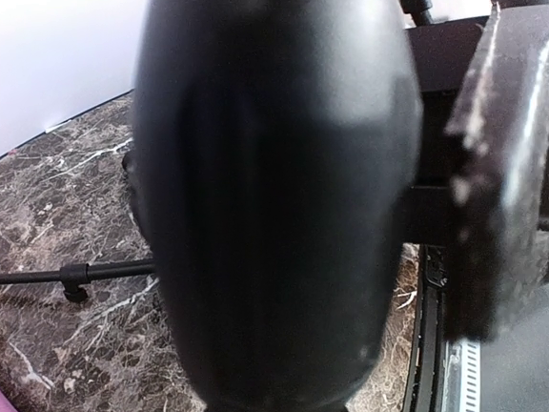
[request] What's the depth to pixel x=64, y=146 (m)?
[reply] 0.489
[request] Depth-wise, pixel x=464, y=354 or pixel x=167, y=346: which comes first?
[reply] pixel x=167, y=346
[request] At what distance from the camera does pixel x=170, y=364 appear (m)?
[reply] 0.295
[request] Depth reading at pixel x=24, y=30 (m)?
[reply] 0.374
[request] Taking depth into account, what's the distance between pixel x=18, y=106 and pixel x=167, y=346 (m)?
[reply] 0.493
